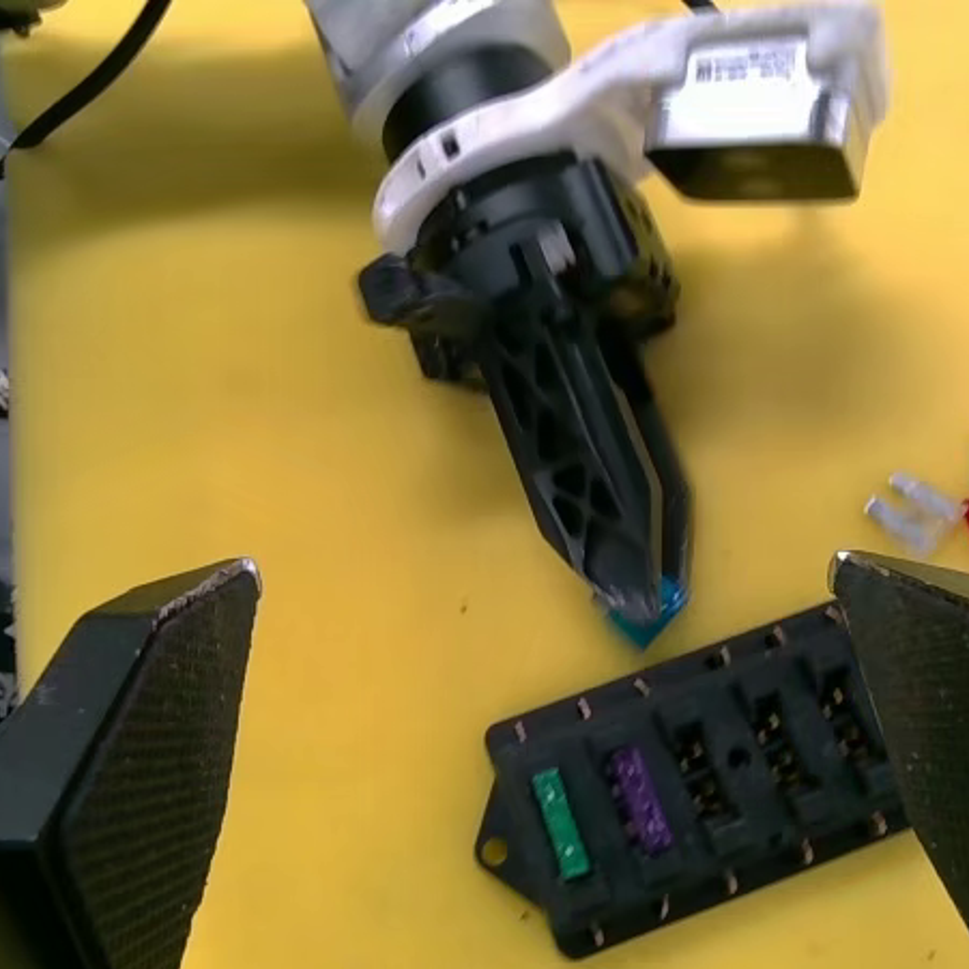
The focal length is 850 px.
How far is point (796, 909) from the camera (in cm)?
17.1
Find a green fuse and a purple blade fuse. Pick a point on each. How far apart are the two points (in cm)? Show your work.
Green fuse: at (546, 783), depth ≈ 17.6 cm
Purple blade fuse: at (628, 763), depth ≈ 17.7 cm
Gap in the image plane ≈ 1.8 cm
Depth gap = 17.7 - 17.6 = 0.1 cm
Total distance = sqrt(gap in the image plane^2 + depth gap^2) = sqrt(1.8^2 + 0.1^2) = 1.8 cm
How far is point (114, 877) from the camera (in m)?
0.064
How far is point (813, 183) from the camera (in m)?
0.177
